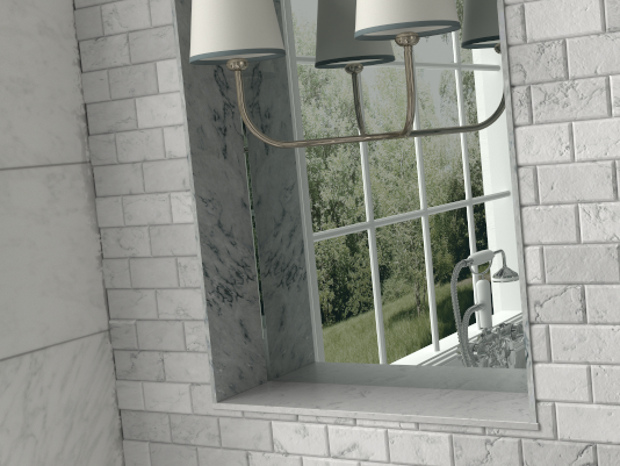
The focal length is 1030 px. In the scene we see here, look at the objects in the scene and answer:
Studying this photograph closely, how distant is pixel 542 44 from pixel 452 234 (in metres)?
0.47

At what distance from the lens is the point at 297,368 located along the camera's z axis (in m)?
2.24

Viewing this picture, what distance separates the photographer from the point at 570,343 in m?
1.69

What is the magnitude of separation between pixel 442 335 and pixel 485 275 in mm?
157

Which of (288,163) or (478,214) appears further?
(288,163)

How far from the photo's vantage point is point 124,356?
2260 mm

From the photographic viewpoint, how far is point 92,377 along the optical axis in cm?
223

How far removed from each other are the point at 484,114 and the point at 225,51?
50cm

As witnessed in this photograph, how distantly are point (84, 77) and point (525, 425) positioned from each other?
1179 mm

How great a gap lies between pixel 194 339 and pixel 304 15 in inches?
27.8

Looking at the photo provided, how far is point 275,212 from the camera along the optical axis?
222 cm

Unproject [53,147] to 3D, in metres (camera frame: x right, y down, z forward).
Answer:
(-0.53, -0.18, 2.16)

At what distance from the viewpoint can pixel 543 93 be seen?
5.47 ft

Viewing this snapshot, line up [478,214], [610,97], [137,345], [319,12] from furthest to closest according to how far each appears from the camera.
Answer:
[137,345], [319,12], [478,214], [610,97]

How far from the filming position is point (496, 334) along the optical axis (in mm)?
1966

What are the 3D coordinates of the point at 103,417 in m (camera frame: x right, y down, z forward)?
(-0.44, 0.40, 2.25)

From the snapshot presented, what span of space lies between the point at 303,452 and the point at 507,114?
2.57 ft

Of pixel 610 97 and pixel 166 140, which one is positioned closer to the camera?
pixel 610 97

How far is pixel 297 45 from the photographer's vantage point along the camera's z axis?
214cm

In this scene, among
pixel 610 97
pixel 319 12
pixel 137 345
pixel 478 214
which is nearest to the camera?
pixel 610 97

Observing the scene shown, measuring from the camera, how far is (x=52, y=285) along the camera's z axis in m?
2.15

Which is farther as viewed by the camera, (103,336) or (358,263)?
(103,336)

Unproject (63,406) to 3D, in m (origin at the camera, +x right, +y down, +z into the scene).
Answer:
(-0.51, 0.36, 2.16)
